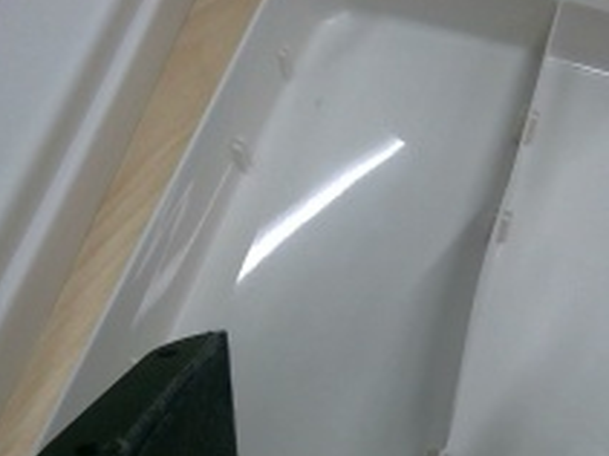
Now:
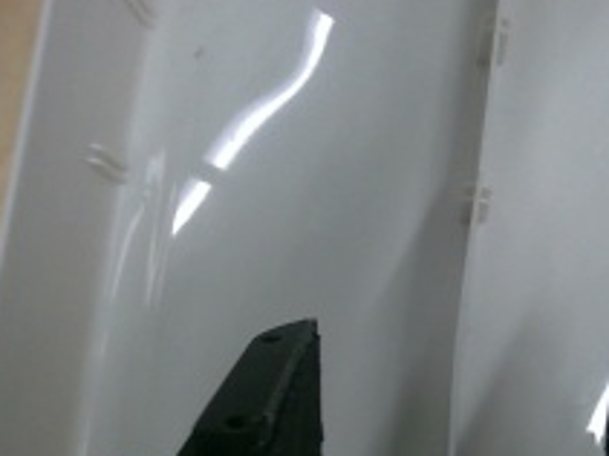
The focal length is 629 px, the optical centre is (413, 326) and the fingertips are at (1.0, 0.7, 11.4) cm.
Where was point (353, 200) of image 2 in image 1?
[407, 217]
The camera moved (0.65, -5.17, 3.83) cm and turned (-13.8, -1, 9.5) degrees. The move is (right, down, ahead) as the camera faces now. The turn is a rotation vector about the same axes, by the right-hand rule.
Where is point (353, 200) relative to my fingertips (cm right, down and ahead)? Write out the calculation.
In image 1: (407, 217)
Lens distortion: small
Corrected for the turn = (407, 217) rotated by (13.8, 1, -9.5) degrees = (385, 53)
Parallax in y = 53 - 200 = -147 px
Pixels from centre = 53 - 326 = -273 px
Depth = (focal length · move down - pixels from centre · move ahead) / parallax = (629 · (-5.17) - (-273) · 3.83) / (-147) = (-3251.93 - (-1045.59)) / (-147) = -2206.34 / (-147) = 15.0 cm
Right of the camera = (x - centre x) · depth / focal length = (353 - 413) · 15.0 / 629 = -1.4 cm
Down from the camera = (y - centre y) · depth / focal length = (200 - 326) · 15.0 / 629 = -3.0 cm
Offset = (right, down, depth) - fingertips = (-1.4, -3.0, 15.0) - (1.0, 0.7, 11.4) = (-2.4, -3.7, 3.6) cm
Would closing now pinch that exact spot? no
